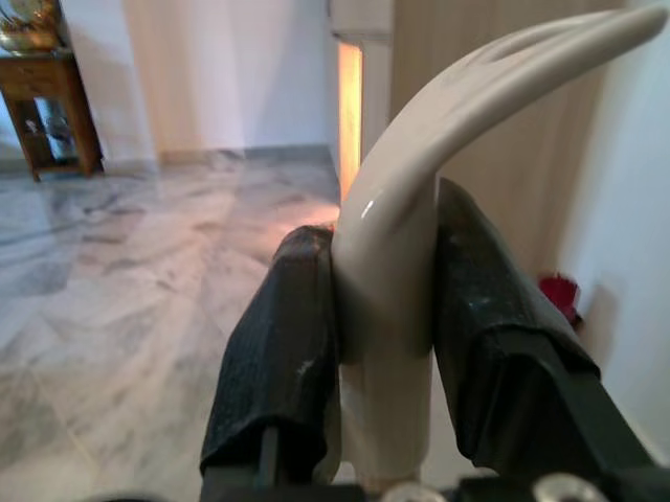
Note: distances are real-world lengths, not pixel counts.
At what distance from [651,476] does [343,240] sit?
71 mm

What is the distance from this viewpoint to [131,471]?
2.608 ft

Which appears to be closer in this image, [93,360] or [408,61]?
[408,61]

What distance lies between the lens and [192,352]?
1.07m

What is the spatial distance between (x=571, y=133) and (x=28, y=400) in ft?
4.20

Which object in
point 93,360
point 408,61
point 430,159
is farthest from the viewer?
point 93,360

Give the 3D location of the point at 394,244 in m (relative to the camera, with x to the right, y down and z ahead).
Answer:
(0.009, 0.000, 0.068)

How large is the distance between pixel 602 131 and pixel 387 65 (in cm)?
43.3

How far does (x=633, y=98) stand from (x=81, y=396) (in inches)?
49.88

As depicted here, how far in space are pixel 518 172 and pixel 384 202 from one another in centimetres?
87.3

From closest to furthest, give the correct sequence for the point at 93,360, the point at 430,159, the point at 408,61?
the point at 430,159 → the point at 408,61 → the point at 93,360

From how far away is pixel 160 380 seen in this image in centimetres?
98.5

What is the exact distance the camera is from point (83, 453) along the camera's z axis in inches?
32.61

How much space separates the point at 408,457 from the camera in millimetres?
98

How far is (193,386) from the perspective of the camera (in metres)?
0.97

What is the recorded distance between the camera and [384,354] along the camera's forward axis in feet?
0.26

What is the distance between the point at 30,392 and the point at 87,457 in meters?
0.27

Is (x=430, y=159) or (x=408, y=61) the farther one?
(x=408, y=61)

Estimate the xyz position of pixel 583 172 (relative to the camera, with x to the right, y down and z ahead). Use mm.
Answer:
(503, -146, 857)

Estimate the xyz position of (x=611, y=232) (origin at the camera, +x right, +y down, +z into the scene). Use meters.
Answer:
(0.523, -0.021, 0.800)

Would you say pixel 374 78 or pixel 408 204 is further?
pixel 374 78

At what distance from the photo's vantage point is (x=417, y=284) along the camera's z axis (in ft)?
0.24

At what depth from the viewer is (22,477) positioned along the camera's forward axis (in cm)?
79.6
